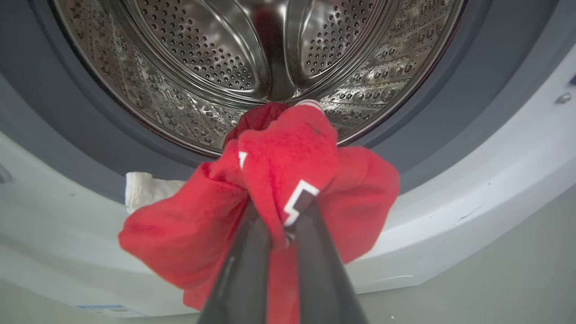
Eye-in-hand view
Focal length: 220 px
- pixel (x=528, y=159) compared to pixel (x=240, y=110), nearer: Pixel (x=528, y=159)
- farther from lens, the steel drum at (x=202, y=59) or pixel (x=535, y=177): The steel drum at (x=202, y=59)
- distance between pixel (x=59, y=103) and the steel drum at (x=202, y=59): 0.390 m
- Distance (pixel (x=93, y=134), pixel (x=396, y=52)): 0.472 m
